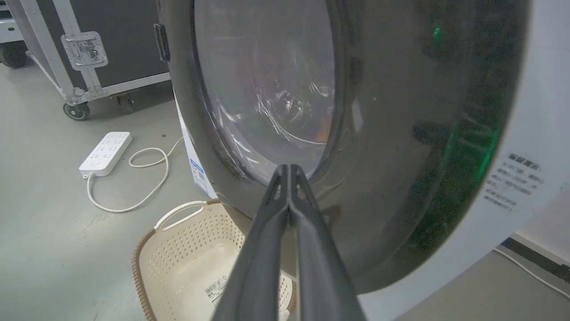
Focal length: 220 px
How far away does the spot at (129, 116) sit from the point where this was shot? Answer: around 108.3 centimeters
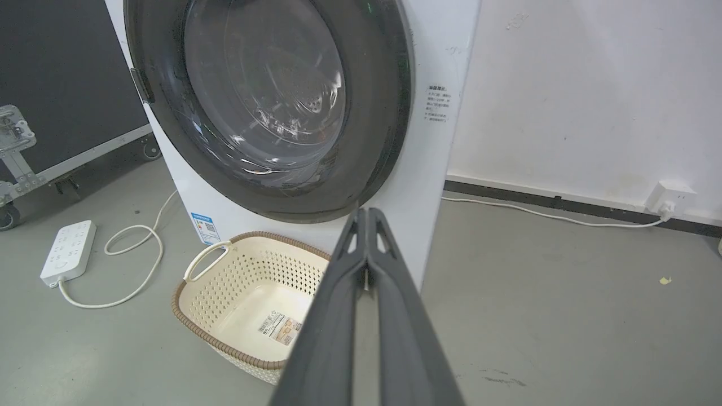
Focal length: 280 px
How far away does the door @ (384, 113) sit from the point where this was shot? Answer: around 36.5 centimeters
